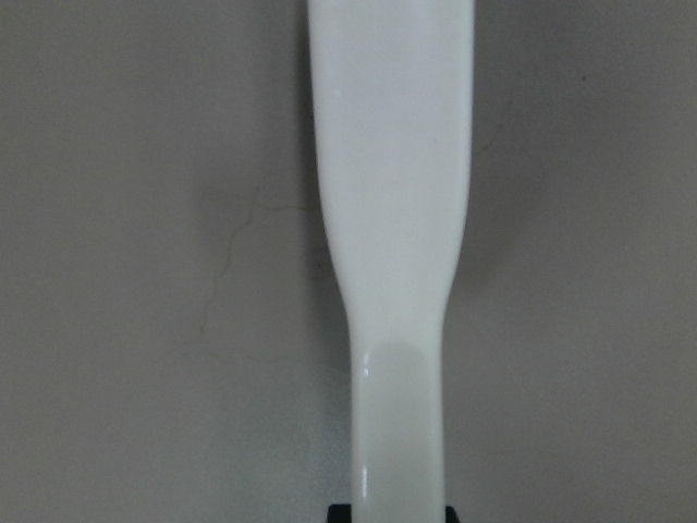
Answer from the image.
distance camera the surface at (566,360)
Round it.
0.23 m.
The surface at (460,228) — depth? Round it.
0.15 m.
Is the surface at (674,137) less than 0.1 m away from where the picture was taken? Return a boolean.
False
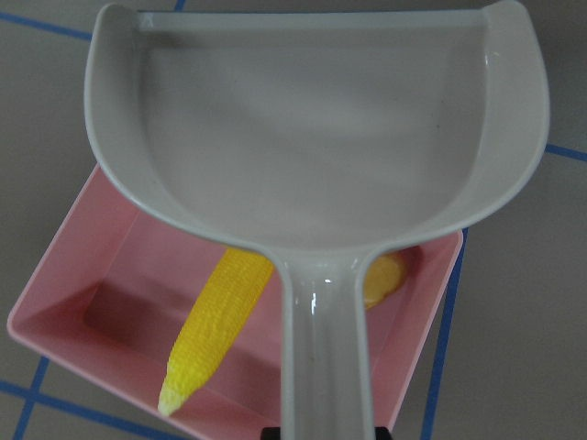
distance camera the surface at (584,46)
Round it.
0.51 m.
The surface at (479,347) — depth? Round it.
0.44 m.
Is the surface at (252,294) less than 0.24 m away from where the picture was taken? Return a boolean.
False
